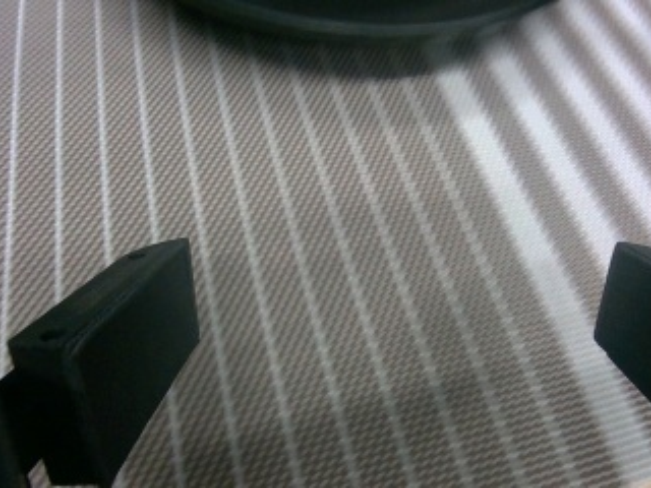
Q1. How far do you reckon the surface at (147, 310) is from the surface at (597, 222)? (Unit: millimeters) No need to be exact. Leave out the unit.
A1. 130

Q2. In this picture, how far from the camera is the surface at (434, 43)? (Unit: millimeters) No need to be exact. Leave out the unit.
A2. 166

Q3. Please determine how far apart the surface at (434, 43) and the surface at (387, 31) are. (Unit: millimeters) No need to be exact. Leave out the unit.
A3. 44

Q4. The surface at (570, 364) is less than 54 millimeters from camera, true?
A4. no

